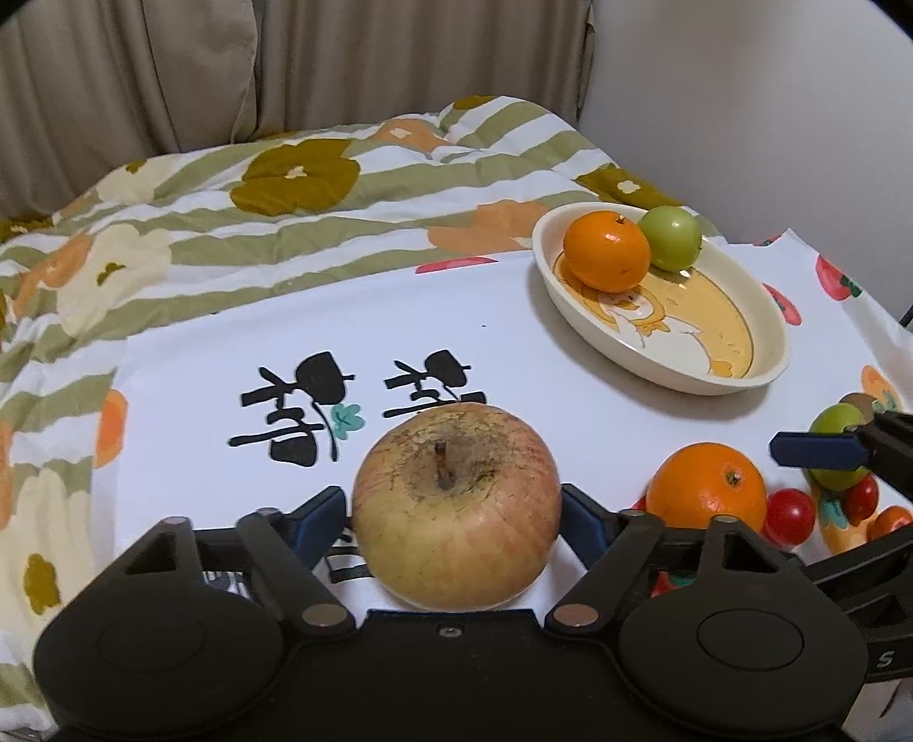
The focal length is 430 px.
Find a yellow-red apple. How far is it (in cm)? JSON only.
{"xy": [456, 508], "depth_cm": 11.6}
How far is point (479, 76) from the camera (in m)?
1.047
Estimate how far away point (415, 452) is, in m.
0.130
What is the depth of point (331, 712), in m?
0.041
